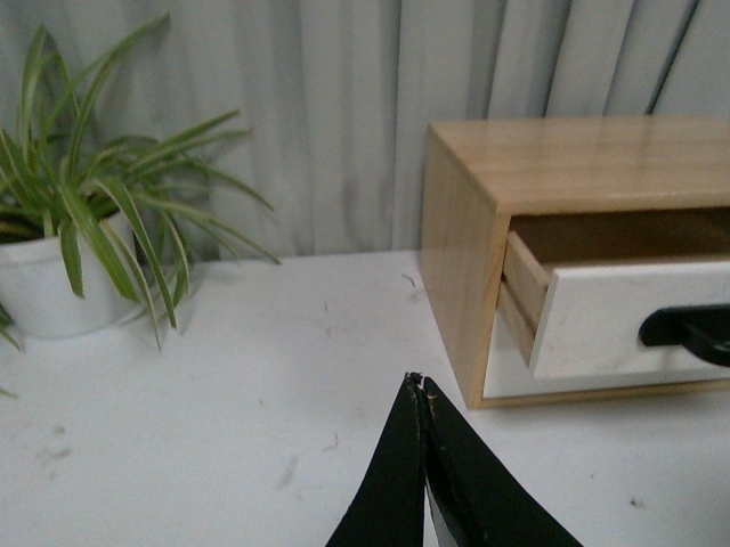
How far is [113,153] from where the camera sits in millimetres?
509

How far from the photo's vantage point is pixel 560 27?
516 mm

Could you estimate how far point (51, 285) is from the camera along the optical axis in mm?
463

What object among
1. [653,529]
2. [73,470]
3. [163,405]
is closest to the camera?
[653,529]

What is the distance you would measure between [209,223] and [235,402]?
0.892 feet

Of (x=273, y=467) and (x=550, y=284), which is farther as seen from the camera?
(x=273, y=467)

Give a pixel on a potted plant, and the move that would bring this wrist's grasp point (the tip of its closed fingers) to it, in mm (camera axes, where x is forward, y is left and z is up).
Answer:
[67, 250], offset (275, 257, 46)

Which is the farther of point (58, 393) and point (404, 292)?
point (404, 292)

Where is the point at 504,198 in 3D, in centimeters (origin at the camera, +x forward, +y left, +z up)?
(31.8, -9.8, 5.7)

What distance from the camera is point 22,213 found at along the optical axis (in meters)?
0.475

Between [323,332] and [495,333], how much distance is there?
0.213 m

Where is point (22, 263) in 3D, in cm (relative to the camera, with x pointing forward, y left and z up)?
(44.3, 33.7, 1.6)

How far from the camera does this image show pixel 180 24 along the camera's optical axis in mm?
483

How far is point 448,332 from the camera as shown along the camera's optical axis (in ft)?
1.558

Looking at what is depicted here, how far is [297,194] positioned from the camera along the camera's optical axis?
1.981ft

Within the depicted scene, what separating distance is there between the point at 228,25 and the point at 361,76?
15.4cm

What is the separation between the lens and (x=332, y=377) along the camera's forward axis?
455 mm

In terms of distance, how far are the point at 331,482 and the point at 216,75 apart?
0.446 m
